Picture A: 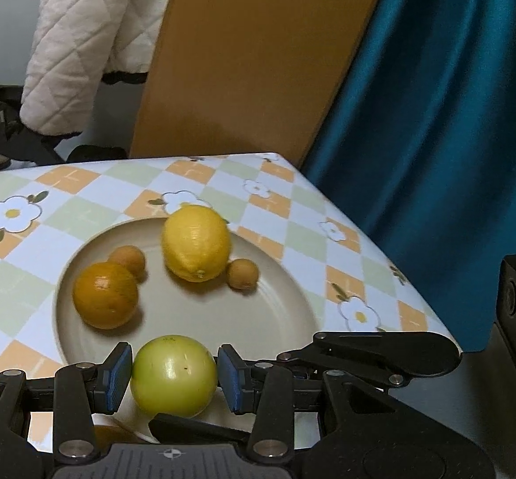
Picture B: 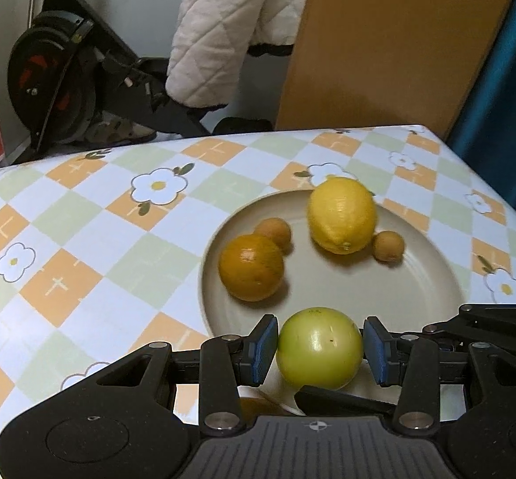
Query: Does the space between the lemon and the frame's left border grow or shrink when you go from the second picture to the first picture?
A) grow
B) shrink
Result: B
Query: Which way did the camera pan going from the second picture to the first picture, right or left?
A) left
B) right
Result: B
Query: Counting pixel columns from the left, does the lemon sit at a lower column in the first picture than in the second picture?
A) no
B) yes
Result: B
